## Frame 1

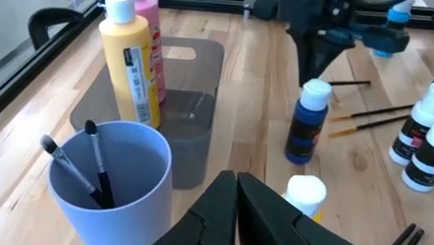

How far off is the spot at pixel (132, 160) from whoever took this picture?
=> 24.2 cm.
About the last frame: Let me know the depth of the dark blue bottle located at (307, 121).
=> Approximately 33.6 cm.
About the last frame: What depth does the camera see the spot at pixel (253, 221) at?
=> I'd estimate 7.8 cm.
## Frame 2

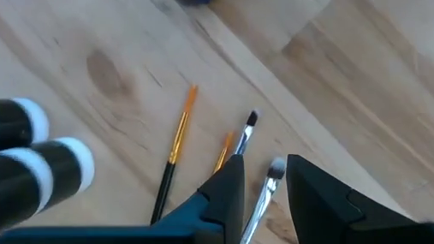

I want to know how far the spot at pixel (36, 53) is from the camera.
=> Roughly 16.8 cm.
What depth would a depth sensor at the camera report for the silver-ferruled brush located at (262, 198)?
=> Estimated at 14.0 cm.
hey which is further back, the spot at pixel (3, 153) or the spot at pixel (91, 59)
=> It's the spot at pixel (91, 59).
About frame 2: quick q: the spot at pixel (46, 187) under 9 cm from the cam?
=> nope
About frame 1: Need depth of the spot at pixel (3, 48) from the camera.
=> That's 230.4 cm.
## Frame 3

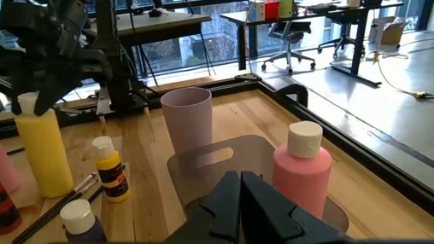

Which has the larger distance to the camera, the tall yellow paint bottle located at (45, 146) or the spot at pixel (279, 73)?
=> I'd go with the spot at pixel (279, 73).
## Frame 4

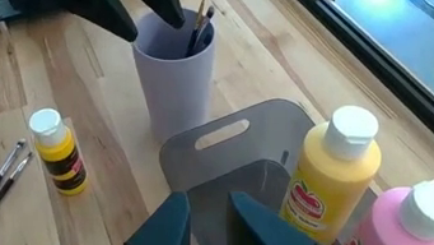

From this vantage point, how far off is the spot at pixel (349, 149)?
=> Somewhere near 25.6 cm.
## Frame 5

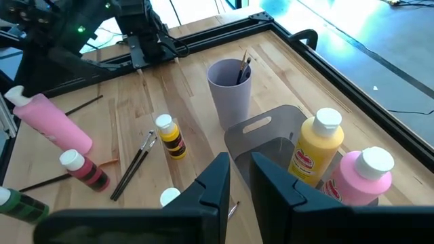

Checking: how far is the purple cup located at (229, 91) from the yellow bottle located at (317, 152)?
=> About 15.9 cm, straight-line.
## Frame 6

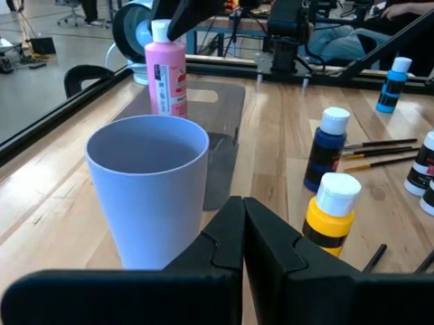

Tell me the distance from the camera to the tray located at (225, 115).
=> It's 45.5 cm away.
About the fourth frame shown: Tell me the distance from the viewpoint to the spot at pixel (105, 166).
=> About 42.2 cm from the camera.
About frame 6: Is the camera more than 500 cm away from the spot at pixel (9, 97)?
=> nope
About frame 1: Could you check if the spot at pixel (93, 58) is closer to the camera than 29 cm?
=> nope
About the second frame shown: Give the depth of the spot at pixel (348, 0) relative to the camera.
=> Roughly 11.9 cm from the viewpoint.
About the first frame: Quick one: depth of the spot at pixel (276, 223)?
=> I'd say 6.8 cm.
